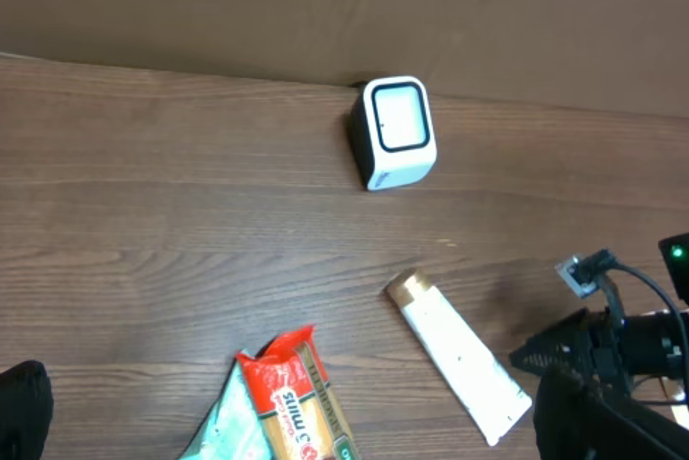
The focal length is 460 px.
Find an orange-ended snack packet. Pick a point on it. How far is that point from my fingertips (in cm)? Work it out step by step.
Where the fingertips would meet: pixel (282, 387), depth ≈ 9.5 cm
Orange-ended snack packet: pixel (299, 408), depth ≈ 45.5 cm
Forward = object depth - fingertip depth = 45.5 - 9.5 = 36.0 cm
Right of the fingertips ≈ 1.3 cm
Down from the fingertips ≈ 14.8 cm
Total distance = sqrt(forward^2 + right^2 + down^2) = sqrt(36.0^2 + 1.3^2 + 14.8^2) = 38.9 cm
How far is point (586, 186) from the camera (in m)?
0.699
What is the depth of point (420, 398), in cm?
53.4
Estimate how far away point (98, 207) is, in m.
0.537
